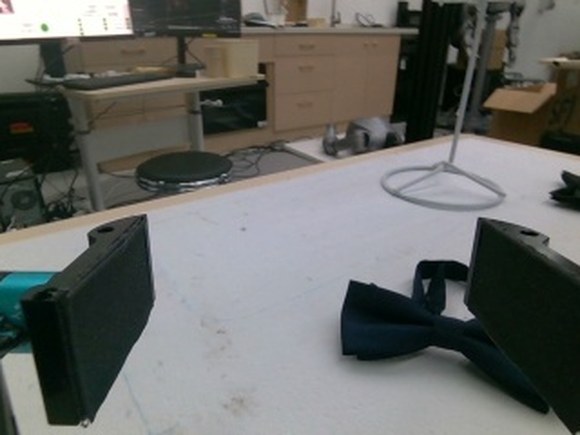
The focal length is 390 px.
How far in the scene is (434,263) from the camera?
0.294 m

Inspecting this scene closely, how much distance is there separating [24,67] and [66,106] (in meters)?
0.505

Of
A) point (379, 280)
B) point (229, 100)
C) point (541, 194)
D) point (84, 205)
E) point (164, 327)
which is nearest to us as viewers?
point (164, 327)

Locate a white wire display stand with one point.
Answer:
(446, 176)

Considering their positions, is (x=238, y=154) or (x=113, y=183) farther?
(x=238, y=154)

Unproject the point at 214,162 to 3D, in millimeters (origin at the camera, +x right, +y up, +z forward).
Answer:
(-253, 185, 1300)

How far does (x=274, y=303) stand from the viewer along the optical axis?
26.8cm

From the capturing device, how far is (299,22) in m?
2.966

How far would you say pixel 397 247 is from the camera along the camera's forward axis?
1.131ft

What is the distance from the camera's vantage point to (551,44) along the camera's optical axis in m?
3.503

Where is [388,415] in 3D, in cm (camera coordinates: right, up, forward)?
(4.7, -9.6, 19.1)

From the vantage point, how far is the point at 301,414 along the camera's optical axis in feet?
0.626

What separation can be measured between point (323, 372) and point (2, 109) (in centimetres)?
266.0

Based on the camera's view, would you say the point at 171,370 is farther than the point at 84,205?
No

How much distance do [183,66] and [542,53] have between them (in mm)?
3332

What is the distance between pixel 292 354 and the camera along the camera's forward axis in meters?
0.226

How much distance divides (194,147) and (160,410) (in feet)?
6.530

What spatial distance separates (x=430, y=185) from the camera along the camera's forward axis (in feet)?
1.588
